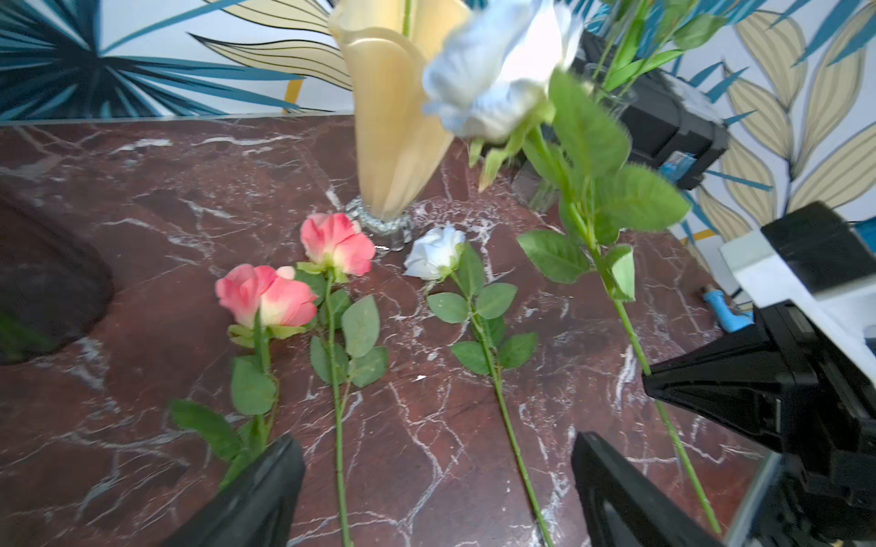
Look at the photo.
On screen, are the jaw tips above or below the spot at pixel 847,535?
above

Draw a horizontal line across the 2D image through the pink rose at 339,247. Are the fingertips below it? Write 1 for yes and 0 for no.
1

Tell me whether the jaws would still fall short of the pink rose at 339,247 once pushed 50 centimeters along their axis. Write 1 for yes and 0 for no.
0

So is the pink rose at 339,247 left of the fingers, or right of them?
left

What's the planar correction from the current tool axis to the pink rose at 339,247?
left 10.5 centimeters / down 3.8 centimeters

